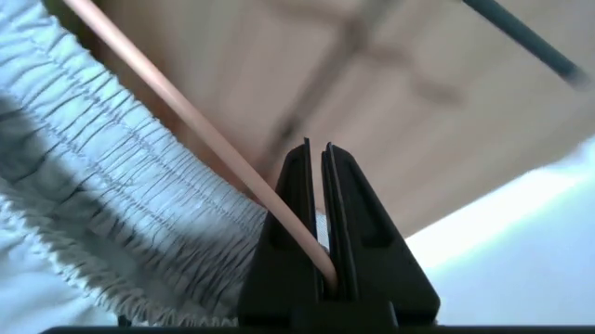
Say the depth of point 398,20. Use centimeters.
63.0

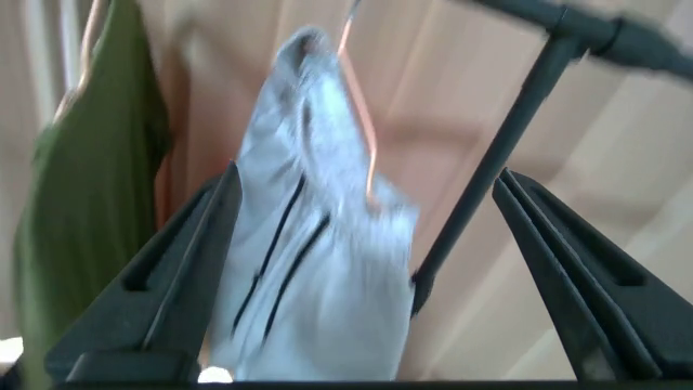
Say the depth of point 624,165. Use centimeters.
59.8

